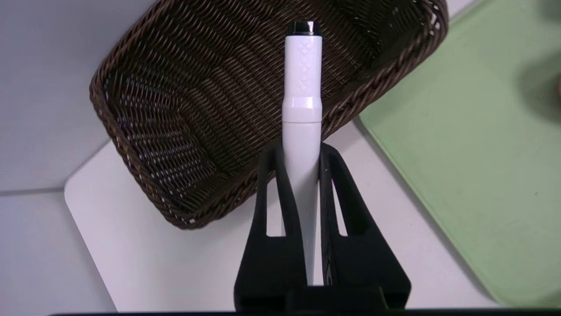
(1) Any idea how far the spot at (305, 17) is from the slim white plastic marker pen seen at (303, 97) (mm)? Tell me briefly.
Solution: That's roughly 252 mm.
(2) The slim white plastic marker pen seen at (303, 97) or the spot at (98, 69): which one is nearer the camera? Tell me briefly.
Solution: I'd say the slim white plastic marker pen seen at (303, 97).
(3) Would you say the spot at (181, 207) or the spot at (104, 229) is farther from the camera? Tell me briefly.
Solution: It would be the spot at (104, 229).
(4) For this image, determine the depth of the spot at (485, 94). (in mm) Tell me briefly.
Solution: Looks like 275 mm.
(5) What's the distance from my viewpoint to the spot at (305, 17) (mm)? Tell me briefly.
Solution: It's about 324 mm away.
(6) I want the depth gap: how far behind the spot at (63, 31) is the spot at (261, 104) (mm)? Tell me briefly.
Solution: Close to 81 mm.
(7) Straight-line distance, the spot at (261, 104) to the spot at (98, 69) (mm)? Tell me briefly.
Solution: Looks like 174 mm.
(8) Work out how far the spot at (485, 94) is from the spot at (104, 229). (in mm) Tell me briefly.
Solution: Around 511 mm, point to point.
